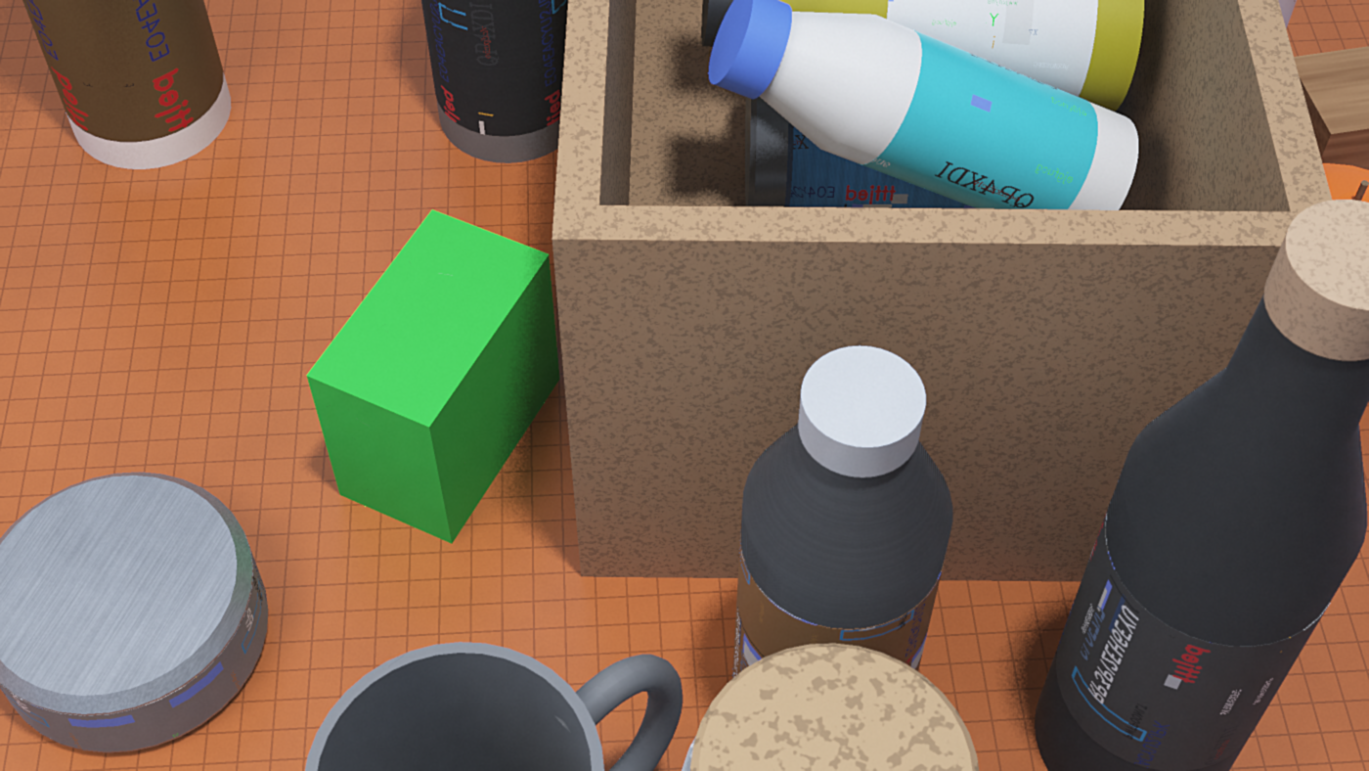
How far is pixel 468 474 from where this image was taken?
590mm

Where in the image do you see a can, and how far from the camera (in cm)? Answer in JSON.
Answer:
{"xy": [127, 612], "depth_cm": 54.5}

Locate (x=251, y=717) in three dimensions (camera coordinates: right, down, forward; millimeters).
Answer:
(-135, 104, 563)

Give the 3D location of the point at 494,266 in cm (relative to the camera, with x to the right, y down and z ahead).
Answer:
(-6.1, -3.8, 58.1)

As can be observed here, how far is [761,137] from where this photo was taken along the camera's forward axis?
2.051ft

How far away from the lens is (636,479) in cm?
54.5

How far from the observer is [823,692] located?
442 mm

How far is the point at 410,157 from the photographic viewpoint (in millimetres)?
703

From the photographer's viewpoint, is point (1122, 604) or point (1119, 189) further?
point (1119, 189)

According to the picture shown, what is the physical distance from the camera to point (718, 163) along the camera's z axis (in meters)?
0.697

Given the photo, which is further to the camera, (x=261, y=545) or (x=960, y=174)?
(x=261, y=545)

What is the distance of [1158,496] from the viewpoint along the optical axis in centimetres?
43.5

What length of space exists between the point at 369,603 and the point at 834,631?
0.182 metres

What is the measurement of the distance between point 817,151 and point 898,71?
0.094 m

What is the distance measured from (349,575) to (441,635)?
0.127ft

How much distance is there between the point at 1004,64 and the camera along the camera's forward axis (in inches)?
22.55

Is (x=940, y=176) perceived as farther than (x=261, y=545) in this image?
No

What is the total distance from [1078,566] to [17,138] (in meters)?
0.438
